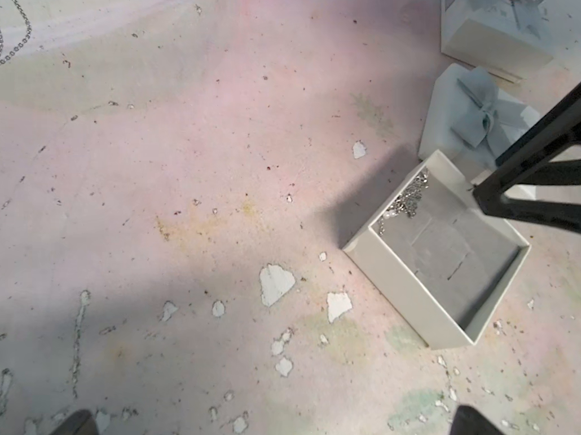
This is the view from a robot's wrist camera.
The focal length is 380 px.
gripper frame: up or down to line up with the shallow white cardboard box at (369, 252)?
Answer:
Down.
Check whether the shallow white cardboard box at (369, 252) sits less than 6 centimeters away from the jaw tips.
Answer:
No.
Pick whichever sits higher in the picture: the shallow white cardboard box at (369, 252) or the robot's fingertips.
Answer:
The shallow white cardboard box at (369, 252).
